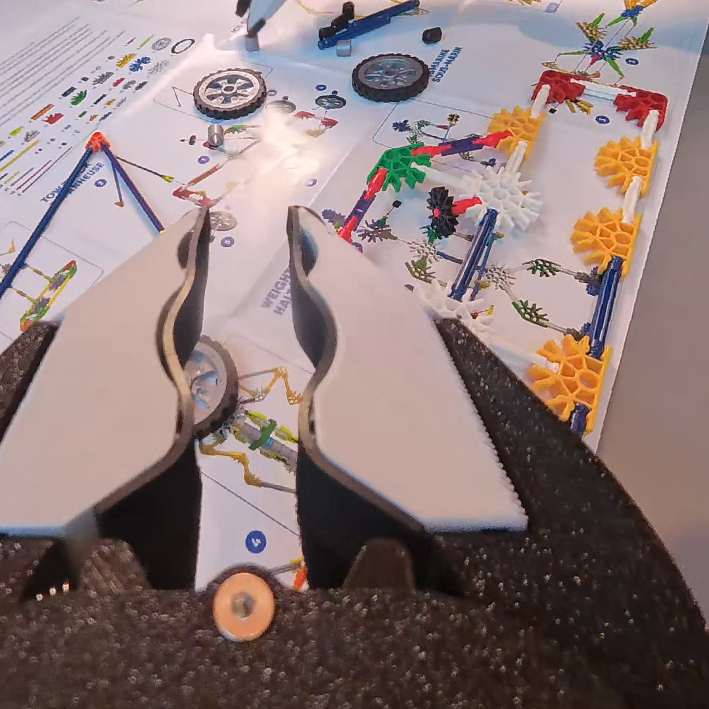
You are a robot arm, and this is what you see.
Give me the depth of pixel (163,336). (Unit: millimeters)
It's 88 millimeters away.
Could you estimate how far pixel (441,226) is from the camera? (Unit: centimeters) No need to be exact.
I'd say 25 centimeters.
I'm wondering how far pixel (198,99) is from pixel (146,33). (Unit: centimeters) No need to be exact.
I get 11 centimeters.
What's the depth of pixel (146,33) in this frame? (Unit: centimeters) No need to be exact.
Its depth is about 34 centimeters.
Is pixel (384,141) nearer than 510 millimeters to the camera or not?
Yes.
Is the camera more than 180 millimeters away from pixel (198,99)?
Yes.
